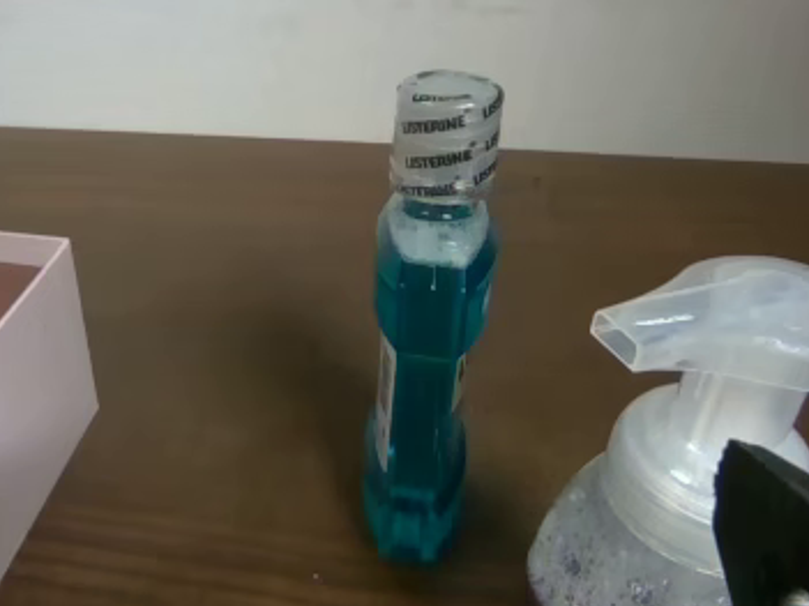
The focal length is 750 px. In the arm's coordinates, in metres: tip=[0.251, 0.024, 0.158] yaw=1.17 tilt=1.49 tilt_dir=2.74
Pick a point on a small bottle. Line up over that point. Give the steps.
Small bottle: at (757, 326)
Where the gripper would land: below the image
Gap right in the image ≈ 0.086 m
Gap up in the image ≈ 0.046 m
Image right, in the arm's axes = (cos(yaw), sin(yaw)) = (cos(1.17), sin(1.17)) = (0.390, 0.921)
Image up, in the arm's axes = (-sin(yaw), cos(yaw)) = (-0.921, 0.390)
Move = gap right × image right + gap up × image up = 0.086 × (0.390, 0.921) + 0.046 × (-0.921, 0.390) = (-0.009, 0.097) m
New position = tip + move = (0.251, 0.024) + (-0.009, 0.097) = (0.242, 0.121) m
Distance to move = √((-0.009)² + 0.097²) = 0.097 m
Lined up before the move (within 0.02 m)? 0.097 ≥ 0.02, so no
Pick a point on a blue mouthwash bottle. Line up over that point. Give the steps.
Blue mouthwash bottle: at (434, 229)
Where the gripper would land: below the image
Gap right in the image ≈ 0.039 m
Gap up in the image ≈ 0.123 m
Image right, in the arm's axes = (cos(yaw), sin(yaw)) = (cos(1.17), sin(1.17)) = (0.390, 0.921)
Image up, in the arm's axes = (-sin(yaw), cos(yaw)) = (-0.921, 0.390)
Move = gap right × image right + gap up × image up = 0.039 × (0.390, 0.921) + 0.123 × (-0.921, 0.390) = (-0.098, 0.084) m
New position = tip + move = (0.251, 0.024) + (-0.098, 0.084) = (0.153, 0.108) m
Distance to move = √((-0.098)² + 0.084²) = 0.129 m
Lined up before the move (within 0.02 m)? 0.129 ≥ 0.02, so no
